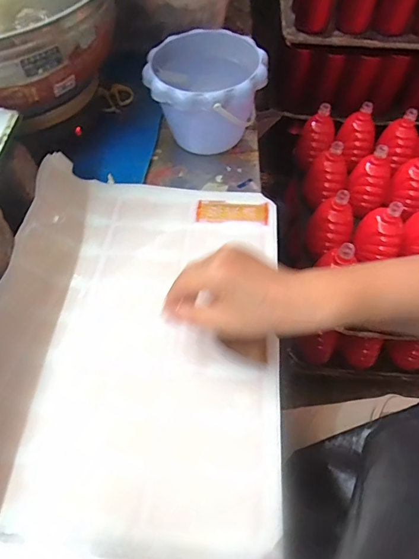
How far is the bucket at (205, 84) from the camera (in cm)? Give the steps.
Endpoints: (142, 81), (268, 81)
Physical size ≈ 17.6 cm
Size in the image = 268 - 142 = 126 px
Focal length ≈ 390 px
Depth = focal length * physical size / size in the image = 390 * 17.6 / 126 = 54.5 cm
